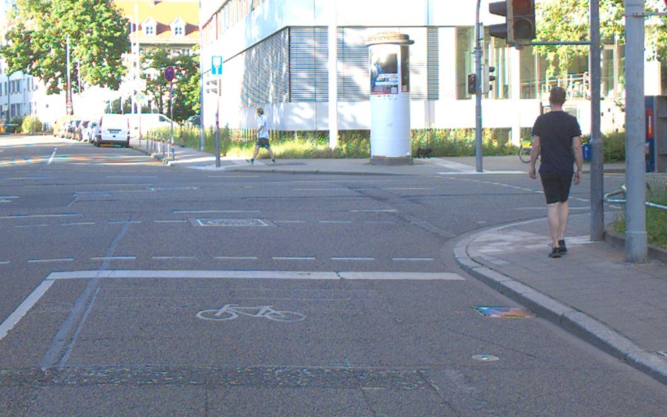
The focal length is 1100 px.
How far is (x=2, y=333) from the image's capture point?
26.6 feet

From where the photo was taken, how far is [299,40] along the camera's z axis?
4679cm

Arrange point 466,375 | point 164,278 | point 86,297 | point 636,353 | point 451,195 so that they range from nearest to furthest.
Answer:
point 466,375, point 636,353, point 86,297, point 164,278, point 451,195

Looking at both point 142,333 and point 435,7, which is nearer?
point 142,333

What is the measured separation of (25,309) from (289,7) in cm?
3847

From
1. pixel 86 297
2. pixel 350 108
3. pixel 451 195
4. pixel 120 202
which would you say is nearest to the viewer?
pixel 86 297

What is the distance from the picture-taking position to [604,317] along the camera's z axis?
8.92 metres

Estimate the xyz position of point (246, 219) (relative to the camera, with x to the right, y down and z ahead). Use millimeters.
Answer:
(-1357, 165, 17129)

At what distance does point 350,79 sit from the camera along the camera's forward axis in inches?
1865

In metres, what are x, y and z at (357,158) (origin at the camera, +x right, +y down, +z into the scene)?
(0.86, -1.73, 39.54)

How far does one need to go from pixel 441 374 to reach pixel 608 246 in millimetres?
6346

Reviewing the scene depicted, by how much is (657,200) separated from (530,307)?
11.5 ft

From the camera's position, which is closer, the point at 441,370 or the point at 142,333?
the point at 441,370

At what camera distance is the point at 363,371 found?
7.20 m

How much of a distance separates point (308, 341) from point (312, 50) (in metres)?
39.6

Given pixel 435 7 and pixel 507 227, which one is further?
pixel 435 7

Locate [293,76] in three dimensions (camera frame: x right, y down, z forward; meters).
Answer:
(-1.74, -5.41, 46.80)

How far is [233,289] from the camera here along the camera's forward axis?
10.4 metres

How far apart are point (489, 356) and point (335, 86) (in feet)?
118

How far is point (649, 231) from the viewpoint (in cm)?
1270

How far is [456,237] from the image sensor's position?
15.2 metres

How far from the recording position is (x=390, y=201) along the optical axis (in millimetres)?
20805

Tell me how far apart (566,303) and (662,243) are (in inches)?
112
